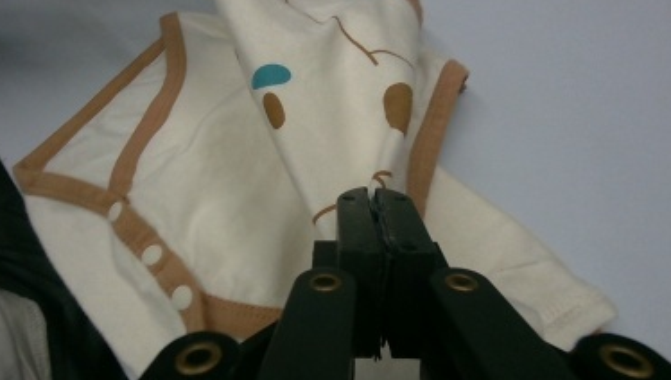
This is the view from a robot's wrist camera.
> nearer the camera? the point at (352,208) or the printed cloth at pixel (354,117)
point at (352,208)
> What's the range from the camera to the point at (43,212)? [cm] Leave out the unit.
18.0
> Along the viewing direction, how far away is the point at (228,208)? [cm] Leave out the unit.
17.9
